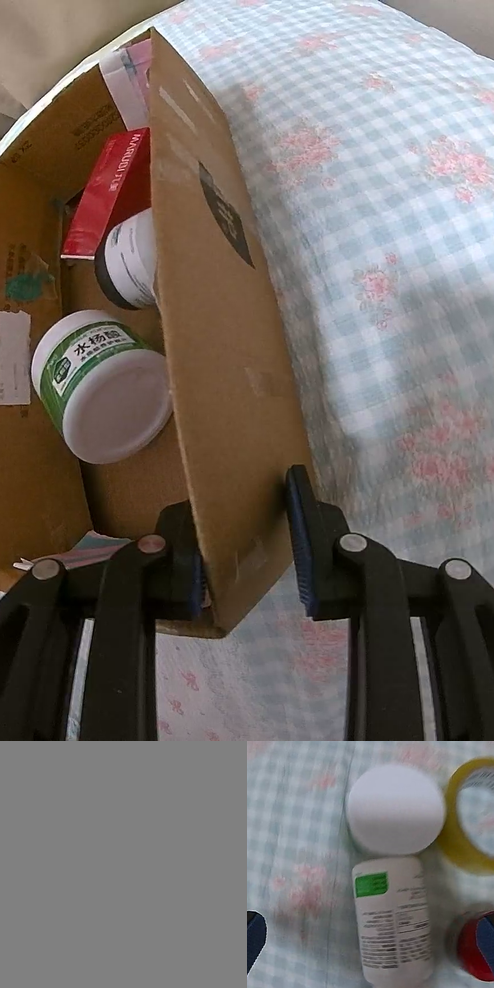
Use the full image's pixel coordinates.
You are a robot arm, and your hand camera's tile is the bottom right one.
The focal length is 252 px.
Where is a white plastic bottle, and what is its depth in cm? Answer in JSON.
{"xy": [395, 929], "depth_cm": 15.0}
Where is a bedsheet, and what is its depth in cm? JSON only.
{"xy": [274, 766], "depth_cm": 22.1}
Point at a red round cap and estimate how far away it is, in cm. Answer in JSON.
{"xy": [470, 949], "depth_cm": 15.6}
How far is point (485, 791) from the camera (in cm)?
21.8
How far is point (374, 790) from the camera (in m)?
0.176
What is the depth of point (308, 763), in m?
0.222
